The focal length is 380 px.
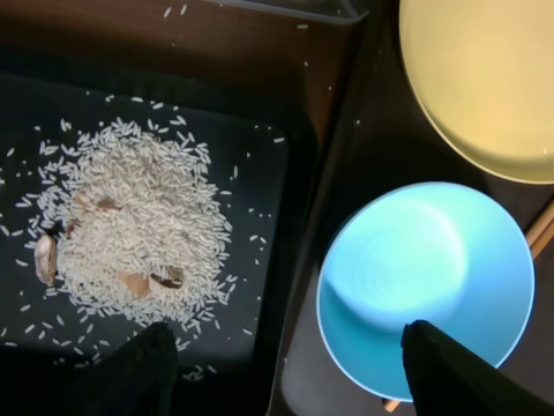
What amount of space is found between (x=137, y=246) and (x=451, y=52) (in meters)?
0.219

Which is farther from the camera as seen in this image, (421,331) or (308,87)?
(308,87)

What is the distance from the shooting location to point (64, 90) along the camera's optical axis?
0.210m

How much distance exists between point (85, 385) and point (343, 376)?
0.213 meters

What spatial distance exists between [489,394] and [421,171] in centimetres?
19.0

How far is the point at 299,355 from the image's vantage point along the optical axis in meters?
0.243

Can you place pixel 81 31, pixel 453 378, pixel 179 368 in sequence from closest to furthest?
pixel 453 378 < pixel 81 31 < pixel 179 368

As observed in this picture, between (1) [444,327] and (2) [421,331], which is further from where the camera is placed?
(1) [444,327]

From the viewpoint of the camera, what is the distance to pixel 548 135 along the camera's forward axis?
0.236 m

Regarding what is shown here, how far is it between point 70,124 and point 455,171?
23.2cm

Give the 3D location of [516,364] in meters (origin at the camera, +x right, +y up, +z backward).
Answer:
(0.169, -0.110, -0.257)

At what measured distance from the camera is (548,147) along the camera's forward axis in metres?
0.236

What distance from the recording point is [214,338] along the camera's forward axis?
0.236 meters

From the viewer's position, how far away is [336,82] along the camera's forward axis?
0.224 m

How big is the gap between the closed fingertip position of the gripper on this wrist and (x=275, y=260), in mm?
136

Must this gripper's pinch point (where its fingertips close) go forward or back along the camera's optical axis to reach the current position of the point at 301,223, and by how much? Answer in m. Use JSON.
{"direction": "forward", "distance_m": 0.132}

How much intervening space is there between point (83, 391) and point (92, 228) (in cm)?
16.5

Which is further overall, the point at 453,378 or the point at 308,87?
the point at 308,87

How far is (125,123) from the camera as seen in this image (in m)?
0.215

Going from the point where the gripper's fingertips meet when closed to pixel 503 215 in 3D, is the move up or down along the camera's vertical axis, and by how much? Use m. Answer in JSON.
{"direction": "up", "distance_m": 0.030}

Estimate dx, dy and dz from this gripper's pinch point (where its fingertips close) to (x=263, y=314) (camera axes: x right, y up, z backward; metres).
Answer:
(-0.010, -0.033, -0.140)

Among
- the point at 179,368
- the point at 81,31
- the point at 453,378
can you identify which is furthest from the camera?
the point at 179,368

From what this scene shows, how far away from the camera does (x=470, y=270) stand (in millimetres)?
234

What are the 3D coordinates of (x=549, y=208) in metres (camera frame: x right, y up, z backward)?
(0.182, 0.000, -0.243)

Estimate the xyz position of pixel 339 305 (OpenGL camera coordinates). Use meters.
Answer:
(0.040, -0.061, -0.235)

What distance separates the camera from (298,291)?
0.774ft

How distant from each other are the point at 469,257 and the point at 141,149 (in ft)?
0.687
